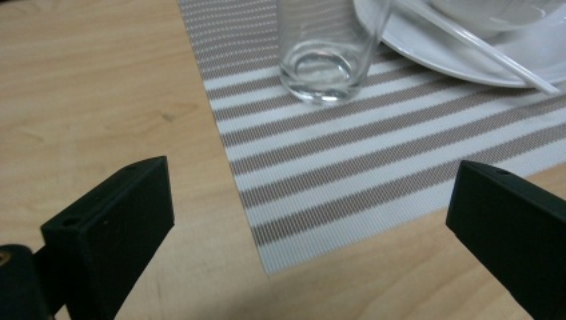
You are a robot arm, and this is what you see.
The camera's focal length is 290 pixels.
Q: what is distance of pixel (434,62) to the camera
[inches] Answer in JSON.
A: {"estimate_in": 8.6}
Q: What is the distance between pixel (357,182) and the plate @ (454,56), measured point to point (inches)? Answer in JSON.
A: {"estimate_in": 6.0}
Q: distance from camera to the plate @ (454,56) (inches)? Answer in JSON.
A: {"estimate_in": 9.4}
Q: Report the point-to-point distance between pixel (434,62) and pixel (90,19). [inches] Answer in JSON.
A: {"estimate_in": 12.0}
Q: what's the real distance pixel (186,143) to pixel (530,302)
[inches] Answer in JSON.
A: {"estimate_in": 7.0}
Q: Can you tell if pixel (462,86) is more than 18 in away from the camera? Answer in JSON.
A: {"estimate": false}
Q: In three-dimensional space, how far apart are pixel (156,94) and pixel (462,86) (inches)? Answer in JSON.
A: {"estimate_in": 9.2}
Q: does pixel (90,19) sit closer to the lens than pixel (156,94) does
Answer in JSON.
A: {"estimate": false}
